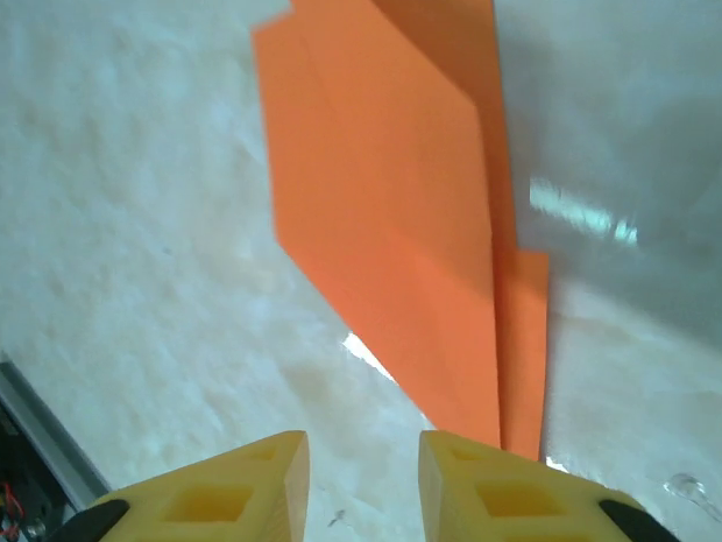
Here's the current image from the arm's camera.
estimated depth of the surface at column 665, row 279 (centimeters): 11.9
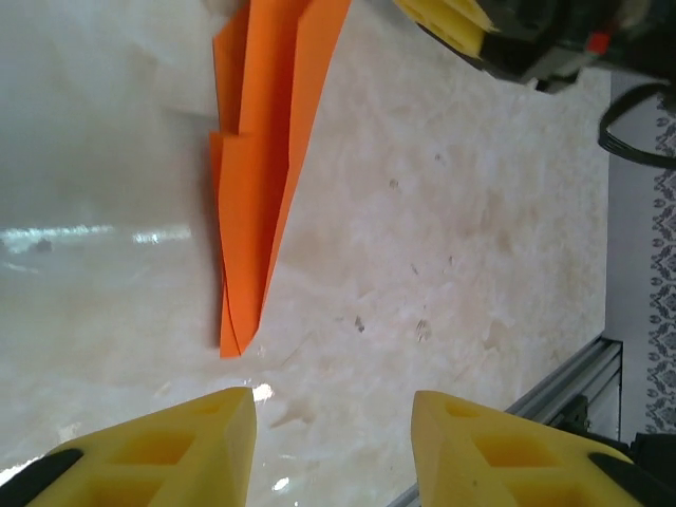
estimated depth of the surface at column 206, row 325 (centimeters): 16.9
